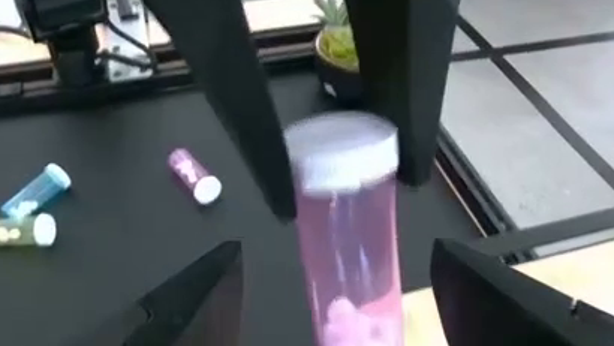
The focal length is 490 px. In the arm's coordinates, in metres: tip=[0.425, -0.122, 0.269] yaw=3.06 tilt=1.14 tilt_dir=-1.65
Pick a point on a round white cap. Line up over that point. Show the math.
Round white cap: pixel (342, 143)
Spot straight below the gripper: (336, 257)
Offset right in the picture ≈ 0.000 m
Offset up in the picture ≈ 0.011 m
Picture right, in the arm's axes = (cos(yaw), sin(yaw)) = (cos(3.06), sin(3.06)) = (-0.997, 0.082)
Picture up, in the arm's axes = (-sin(yaw), cos(yaw)) = (-0.082, -0.997)
Move = offset right × picture right + offset up × picture up = 0.000 × (-0.997, 0.082) + 0.011 × (-0.082, -0.997) = (-0.001, -0.011) m
Goal = tip + move = (0.425, -0.122) + (-0.001, -0.011) = (0.424, -0.133) m
Distance to move = √((-0.001)² + (-0.011)²) = 0.011 m
Lined up before the move (within 0.02 m)? 0.011 < 0.02, so yes
